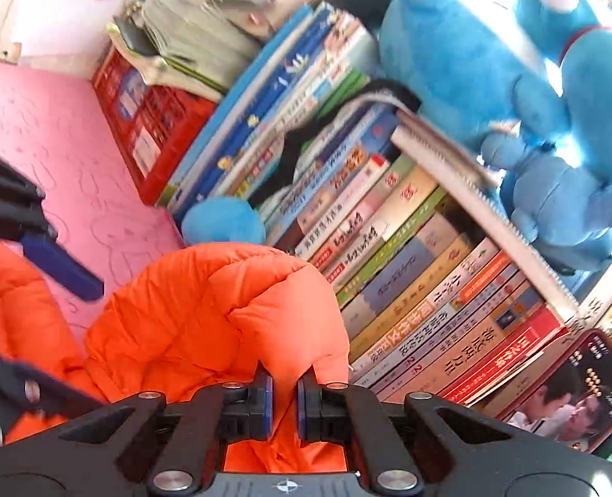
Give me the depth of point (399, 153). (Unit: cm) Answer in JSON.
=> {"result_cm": 30.5}
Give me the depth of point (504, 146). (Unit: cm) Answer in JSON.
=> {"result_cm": 26.1}
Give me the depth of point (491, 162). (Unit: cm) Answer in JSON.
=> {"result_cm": 26.8}
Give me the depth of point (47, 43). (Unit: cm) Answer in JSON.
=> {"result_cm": 46.1}
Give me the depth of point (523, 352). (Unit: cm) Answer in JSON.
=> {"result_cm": 21.0}
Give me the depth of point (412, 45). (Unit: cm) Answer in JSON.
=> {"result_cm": 27.4}
